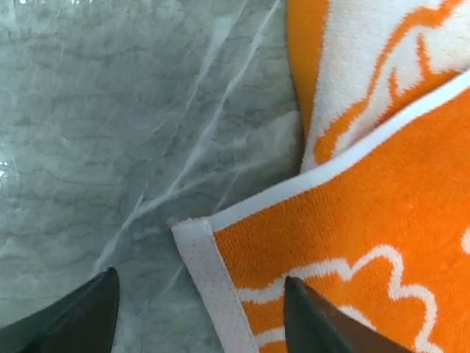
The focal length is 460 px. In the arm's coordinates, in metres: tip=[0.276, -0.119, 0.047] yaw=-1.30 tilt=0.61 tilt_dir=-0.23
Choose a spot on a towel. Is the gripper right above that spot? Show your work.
Towel: at (435, 210)
Going straight down, the gripper lands at: (174, 243)
Offset right in the image ≈ 0.119 m
Offset up in the image ≈ 0.006 m
Image right, in the arm's axes = (cos(yaw), sin(yaw)) = (cos(-1.30), sin(-1.30)) = (0.267, -0.964)
Image up, in the arm's axes = (-sin(yaw), cos(yaw)) = (0.964, 0.267)
Move = offset right * image right + offset up * image up = 0.119 * (0.267, -0.964) + 0.006 * (0.964, 0.267) = (0.038, -0.113) m
Target = tip + move = (0.276, -0.119) + (0.038, -0.113) = (0.314, -0.232) m
Length of the move = sqrt(0.038^2 + (-0.113)^2) = 0.119 m
Lined up (within 0.02 m)? 0.119 >= 0.02, so no
